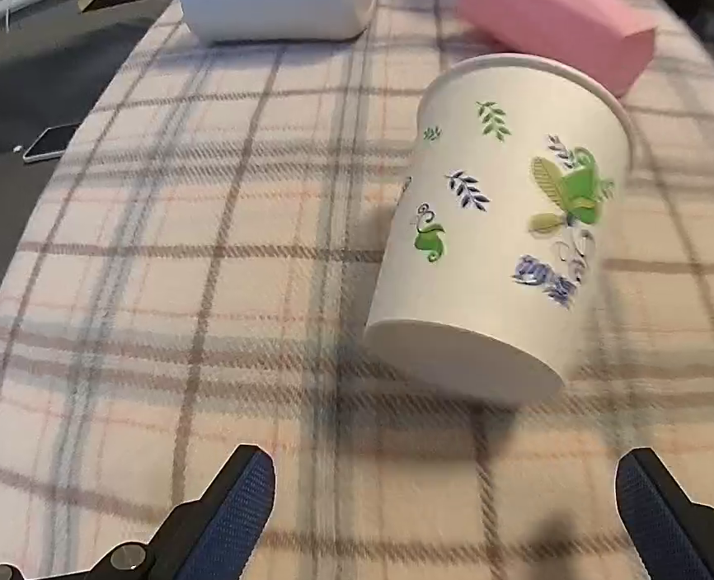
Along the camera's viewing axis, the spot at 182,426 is 15.1 centimeters out.
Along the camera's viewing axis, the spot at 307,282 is 17.7 centimeters out.
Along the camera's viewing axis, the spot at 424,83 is 24.0 centimeters out.
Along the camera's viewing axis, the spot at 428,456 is 13.8 centimeters out.
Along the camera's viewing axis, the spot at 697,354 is 14.4 centimeters out.
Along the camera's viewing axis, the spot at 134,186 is 21.9 centimeters out.
